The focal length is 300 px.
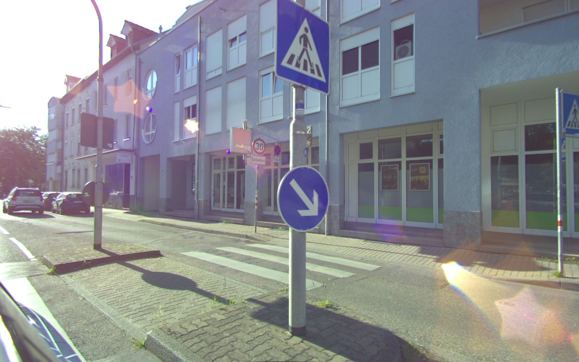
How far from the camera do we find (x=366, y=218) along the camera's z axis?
36.2 ft

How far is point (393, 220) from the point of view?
10.3 metres

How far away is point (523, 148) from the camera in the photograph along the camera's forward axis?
27.3 feet

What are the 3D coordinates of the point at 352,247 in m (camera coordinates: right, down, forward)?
(2.23, 2.18, 9.92)

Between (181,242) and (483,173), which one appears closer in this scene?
(483,173)

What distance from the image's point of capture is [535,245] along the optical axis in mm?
8085

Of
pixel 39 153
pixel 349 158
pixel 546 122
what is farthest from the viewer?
pixel 39 153

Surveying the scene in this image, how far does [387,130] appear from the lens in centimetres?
899

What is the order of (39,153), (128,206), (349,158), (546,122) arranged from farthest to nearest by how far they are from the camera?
(39,153), (128,206), (349,158), (546,122)

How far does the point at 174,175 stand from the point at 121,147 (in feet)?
23.2

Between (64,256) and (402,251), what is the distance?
37.4 feet

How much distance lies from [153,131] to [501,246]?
19.5m

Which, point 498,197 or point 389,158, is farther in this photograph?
point 389,158

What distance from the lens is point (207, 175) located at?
15446 millimetres

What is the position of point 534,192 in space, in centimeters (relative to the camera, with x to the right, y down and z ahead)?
(676, 33, 817)

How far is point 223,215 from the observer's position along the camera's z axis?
16.8m

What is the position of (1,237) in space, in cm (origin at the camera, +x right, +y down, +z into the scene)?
(-1558, 308, 1655)

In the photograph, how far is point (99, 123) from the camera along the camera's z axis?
26.2 m

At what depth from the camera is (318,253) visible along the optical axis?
2722mm

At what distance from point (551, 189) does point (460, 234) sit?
2855 millimetres

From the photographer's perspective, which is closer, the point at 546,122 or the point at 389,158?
the point at 546,122

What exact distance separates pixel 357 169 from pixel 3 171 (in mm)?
89984

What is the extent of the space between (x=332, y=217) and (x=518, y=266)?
16.5 ft
